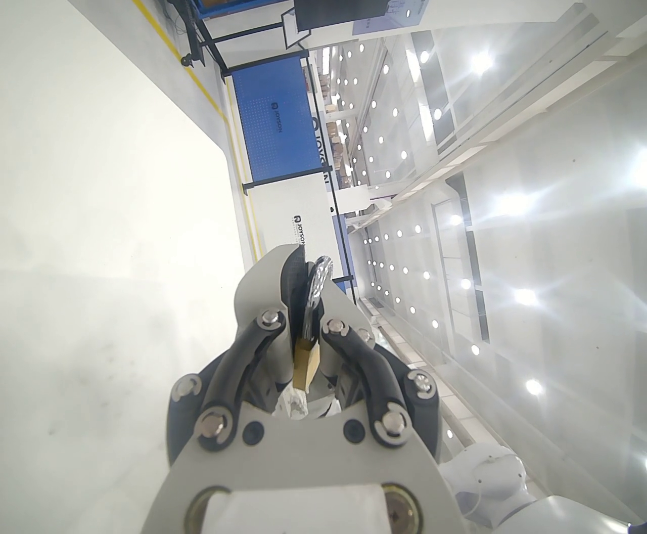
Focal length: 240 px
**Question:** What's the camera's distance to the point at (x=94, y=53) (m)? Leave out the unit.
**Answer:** 0.25

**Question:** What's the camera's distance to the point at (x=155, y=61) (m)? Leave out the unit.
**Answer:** 1.57

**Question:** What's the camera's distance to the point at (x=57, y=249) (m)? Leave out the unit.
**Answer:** 0.20

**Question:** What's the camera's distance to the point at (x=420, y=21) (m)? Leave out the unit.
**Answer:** 2.71

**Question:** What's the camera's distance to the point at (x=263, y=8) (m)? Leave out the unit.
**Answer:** 2.34

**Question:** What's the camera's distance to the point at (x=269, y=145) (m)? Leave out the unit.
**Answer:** 3.06

